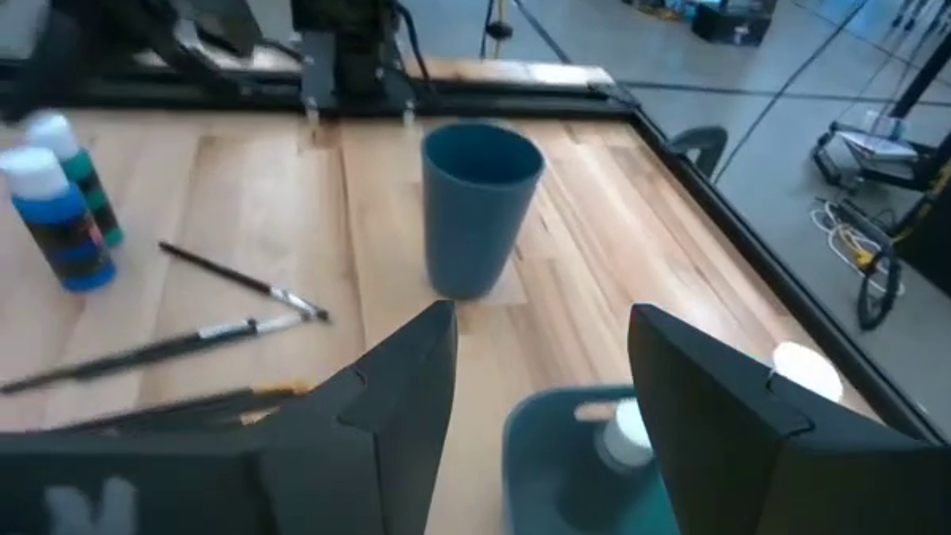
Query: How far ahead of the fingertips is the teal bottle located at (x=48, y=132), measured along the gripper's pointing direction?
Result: About 240 millimetres.
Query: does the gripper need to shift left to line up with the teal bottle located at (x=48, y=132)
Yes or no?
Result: yes
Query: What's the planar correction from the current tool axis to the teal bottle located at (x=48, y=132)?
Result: Left 304 millimetres / up 24 millimetres.
